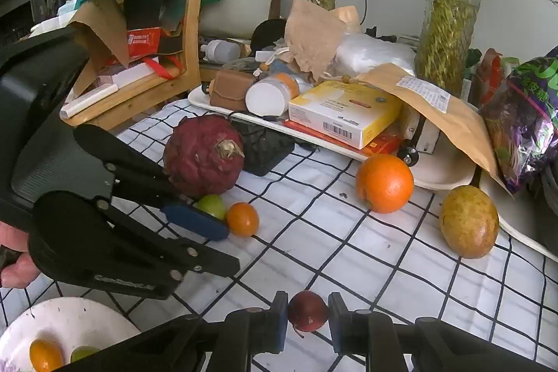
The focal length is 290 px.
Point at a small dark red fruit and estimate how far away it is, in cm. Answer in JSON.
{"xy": [307, 310], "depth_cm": 13.9}
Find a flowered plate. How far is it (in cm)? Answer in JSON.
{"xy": [74, 319], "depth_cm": 15.4}
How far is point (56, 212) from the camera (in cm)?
10.2
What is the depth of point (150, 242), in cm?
14.1
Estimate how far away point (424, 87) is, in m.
0.284
